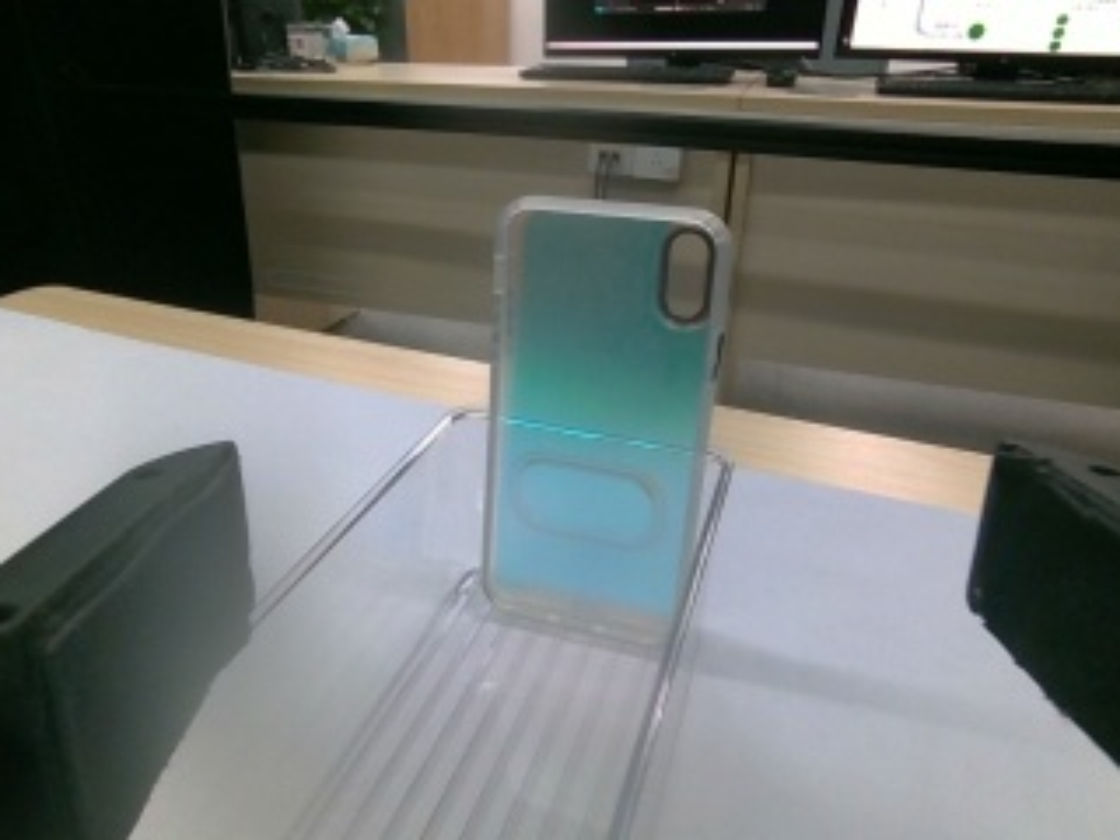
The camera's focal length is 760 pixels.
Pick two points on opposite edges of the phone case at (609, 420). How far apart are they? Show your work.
Physical span: about 7.1 cm
Opposite edges: (496, 412), (705, 427)
Span in pixels = sqrt((705 - 496)^2 + (427 - 412)^2) = 210 px
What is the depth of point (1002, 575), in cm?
8.8
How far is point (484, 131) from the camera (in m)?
1.093
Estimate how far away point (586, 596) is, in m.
0.284
